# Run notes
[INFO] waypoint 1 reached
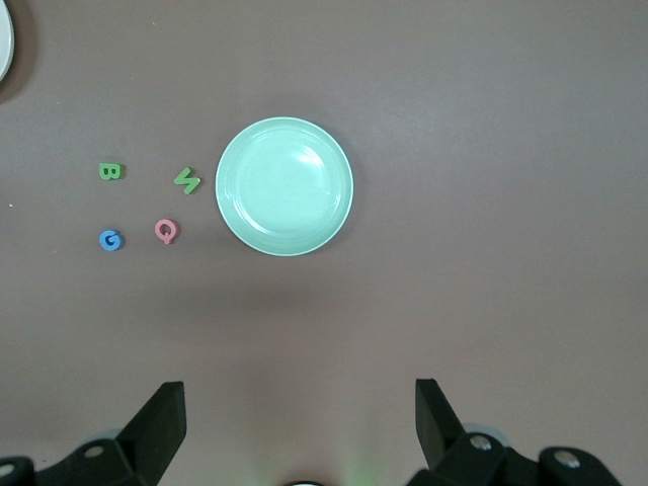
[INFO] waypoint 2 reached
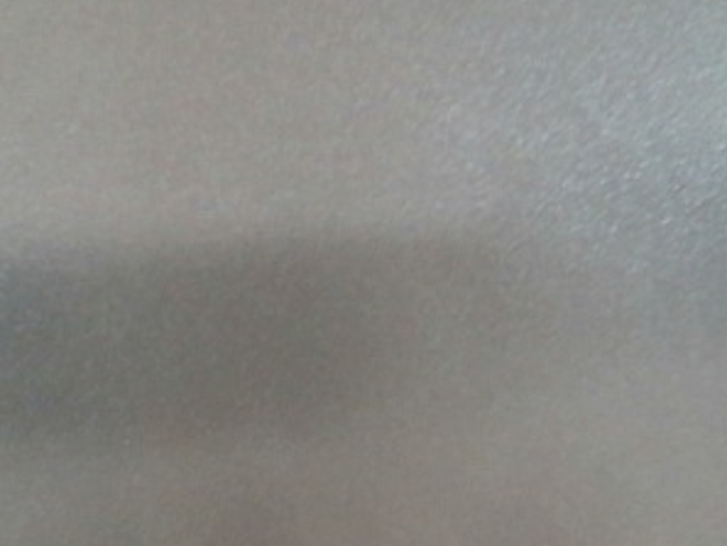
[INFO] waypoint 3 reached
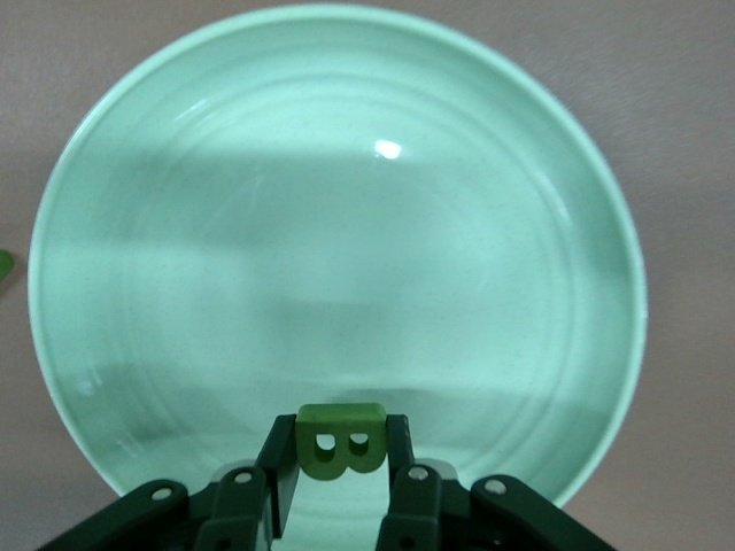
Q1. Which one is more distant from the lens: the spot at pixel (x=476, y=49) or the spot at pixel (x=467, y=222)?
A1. The spot at pixel (x=467, y=222)

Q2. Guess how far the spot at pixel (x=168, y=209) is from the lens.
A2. Roughly 155 mm

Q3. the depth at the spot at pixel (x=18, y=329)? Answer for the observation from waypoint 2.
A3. Roughly 150 mm

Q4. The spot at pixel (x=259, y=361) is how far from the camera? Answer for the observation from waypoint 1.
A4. Roughly 639 mm

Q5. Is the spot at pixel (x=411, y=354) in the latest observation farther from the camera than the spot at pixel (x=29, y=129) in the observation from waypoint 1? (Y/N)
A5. N

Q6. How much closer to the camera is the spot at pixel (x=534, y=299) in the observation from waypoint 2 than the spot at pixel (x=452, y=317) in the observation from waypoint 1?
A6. 470 mm

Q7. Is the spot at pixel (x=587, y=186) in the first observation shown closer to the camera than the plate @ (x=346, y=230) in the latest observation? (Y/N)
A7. N

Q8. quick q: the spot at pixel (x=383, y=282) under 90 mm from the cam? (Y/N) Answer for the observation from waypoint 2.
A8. N

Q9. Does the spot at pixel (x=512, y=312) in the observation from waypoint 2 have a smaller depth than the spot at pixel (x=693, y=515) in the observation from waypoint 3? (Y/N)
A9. Y

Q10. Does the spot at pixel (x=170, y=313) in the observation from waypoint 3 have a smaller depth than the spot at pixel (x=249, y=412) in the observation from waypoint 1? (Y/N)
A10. Y

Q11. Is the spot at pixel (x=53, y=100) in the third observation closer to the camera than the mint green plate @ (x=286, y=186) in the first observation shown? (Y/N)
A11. Y

